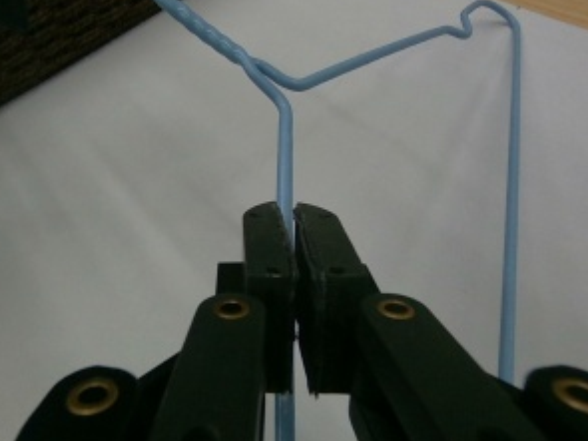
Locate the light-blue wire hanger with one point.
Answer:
(286, 144)

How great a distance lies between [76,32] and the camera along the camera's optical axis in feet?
1.011

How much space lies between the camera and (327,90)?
272 mm

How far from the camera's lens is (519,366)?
0.176 metres

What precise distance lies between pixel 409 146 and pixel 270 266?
0.179 m

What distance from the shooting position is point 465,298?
192 millimetres

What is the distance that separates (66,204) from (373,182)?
0.177m

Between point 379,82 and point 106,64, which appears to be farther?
point 106,64

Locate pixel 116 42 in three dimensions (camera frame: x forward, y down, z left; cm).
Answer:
(33.2, -14.3, 14.3)

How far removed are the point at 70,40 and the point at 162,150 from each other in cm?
13.6

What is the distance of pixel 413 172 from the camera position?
231 millimetres

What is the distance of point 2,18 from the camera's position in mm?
156

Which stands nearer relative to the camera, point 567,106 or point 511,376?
point 511,376

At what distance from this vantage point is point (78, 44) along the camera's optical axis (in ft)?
1.029

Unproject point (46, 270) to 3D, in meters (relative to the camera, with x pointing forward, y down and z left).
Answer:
(0.222, 0.027, 0.134)

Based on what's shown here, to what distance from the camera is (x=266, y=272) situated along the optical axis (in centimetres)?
7.9

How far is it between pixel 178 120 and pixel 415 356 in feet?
0.804

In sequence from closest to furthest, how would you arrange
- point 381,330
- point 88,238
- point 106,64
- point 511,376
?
1. point 381,330
2. point 511,376
3. point 88,238
4. point 106,64
